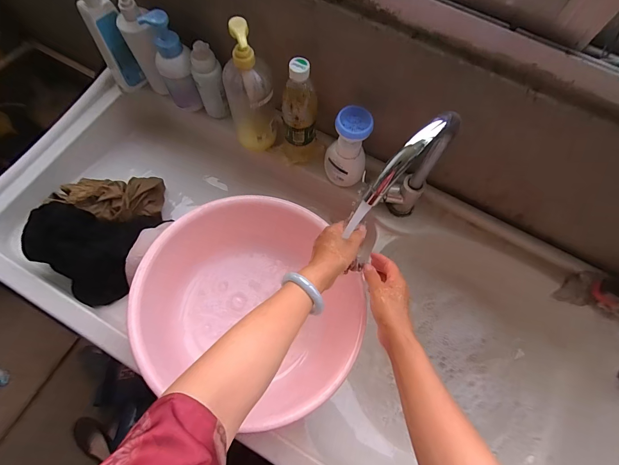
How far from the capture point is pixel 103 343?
554 millimetres

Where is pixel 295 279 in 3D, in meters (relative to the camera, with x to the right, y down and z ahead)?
(-0.018, 0.062, 0.411)

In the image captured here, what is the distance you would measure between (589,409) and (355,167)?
2.169 ft

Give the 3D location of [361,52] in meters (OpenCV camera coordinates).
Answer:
(0.080, -0.272, 0.472)

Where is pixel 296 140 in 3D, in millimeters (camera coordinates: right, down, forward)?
(-26, -181, 616)

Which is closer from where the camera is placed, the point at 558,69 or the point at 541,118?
the point at 558,69

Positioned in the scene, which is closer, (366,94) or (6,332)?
(366,94)

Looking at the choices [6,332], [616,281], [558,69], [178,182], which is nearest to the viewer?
[558,69]

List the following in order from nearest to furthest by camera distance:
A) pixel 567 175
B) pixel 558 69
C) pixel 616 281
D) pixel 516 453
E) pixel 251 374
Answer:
pixel 251 374 → pixel 558 69 → pixel 567 175 → pixel 616 281 → pixel 516 453

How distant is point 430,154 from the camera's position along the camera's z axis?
1.580ft

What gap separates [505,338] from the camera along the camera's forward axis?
709 millimetres

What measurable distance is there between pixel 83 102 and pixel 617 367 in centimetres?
125.5

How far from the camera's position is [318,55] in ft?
1.71

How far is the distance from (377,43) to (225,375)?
0.47 meters

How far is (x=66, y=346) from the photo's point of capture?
1.32m

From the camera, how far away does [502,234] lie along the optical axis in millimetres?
653

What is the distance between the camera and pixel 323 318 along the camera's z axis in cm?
59.7

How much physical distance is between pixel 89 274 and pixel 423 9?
2.253 feet

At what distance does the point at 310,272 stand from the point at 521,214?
0.46 meters

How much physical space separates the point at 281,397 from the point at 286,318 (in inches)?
10.70

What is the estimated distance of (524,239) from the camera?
643 mm

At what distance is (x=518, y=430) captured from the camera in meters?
0.68
